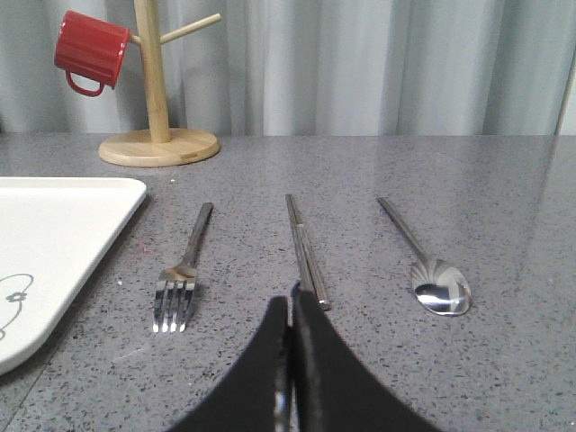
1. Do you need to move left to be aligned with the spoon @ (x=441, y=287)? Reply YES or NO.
NO
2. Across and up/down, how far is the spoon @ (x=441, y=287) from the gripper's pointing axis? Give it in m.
right: 0.099 m / down: 0.084 m
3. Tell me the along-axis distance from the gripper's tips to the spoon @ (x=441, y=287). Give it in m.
0.160 m
